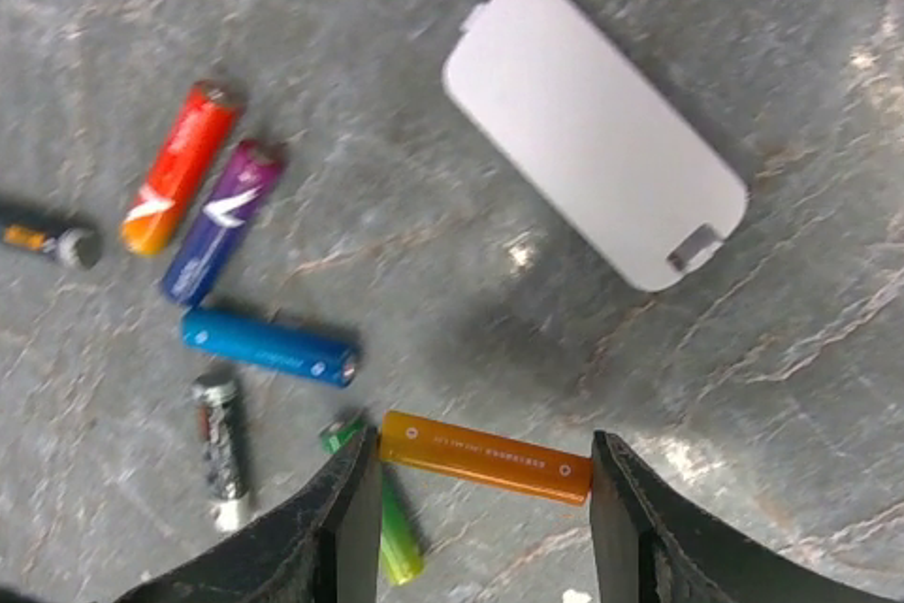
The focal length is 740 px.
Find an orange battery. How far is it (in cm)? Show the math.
Location: (424, 443)
Edges: (480, 481), (491, 433)
Apparent size = √((491 − 480)² + (481 − 433)²) = 49 px
Real size ≈ 1.0 cm
Distance from the camera = focal length × real size ÷ apparent size = 740 × 1.0 ÷ 49 = 15.1 cm
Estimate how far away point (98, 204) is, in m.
0.179
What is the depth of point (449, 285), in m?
0.160
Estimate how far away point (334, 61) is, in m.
0.149
